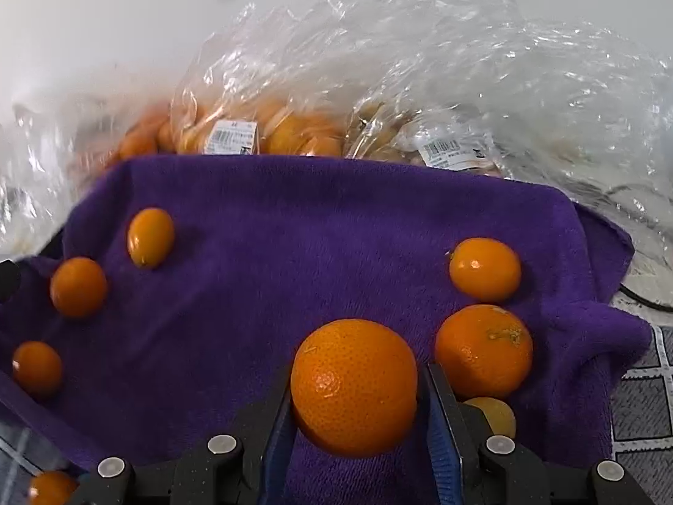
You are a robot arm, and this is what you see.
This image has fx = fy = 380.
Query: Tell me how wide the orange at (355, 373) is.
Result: 3.4 centimetres
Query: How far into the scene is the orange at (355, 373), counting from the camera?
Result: 9.5 centimetres
